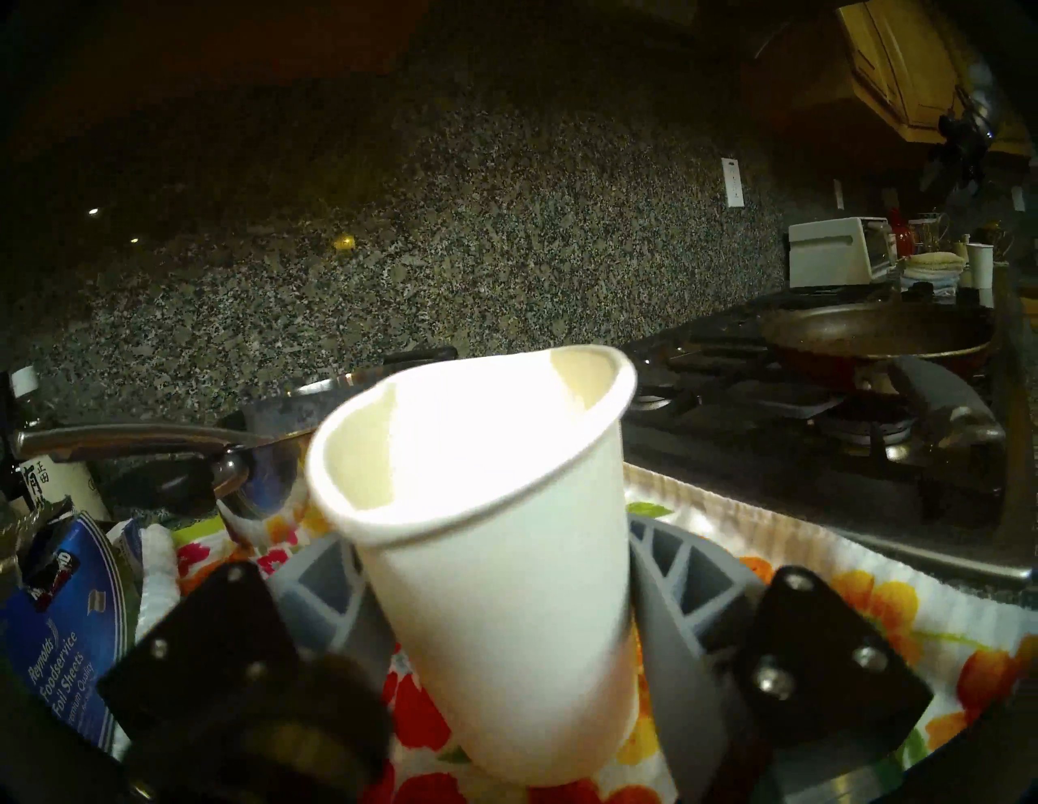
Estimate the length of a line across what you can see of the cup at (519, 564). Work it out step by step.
Physical span ≈ 5.5 cm
Edge pixels: (361, 564), (629, 565)
Span in the image = √((629 - 361)² + (565 - 564)²) = 268 px
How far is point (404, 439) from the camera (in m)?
0.105
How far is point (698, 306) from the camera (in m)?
0.813
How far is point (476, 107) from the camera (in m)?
0.505
